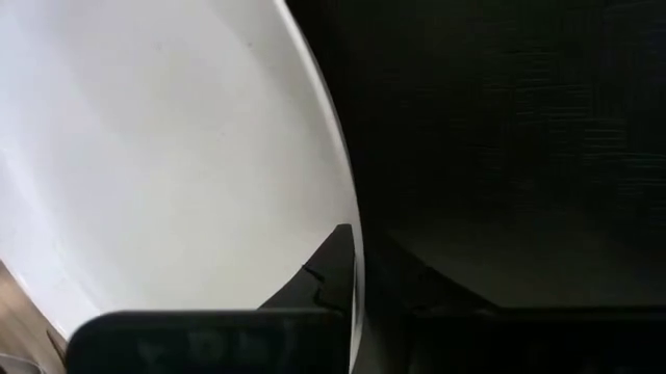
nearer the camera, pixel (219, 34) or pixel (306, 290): pixel (306, 290)
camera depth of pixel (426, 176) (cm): 10.4
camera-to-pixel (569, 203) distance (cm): 9.0
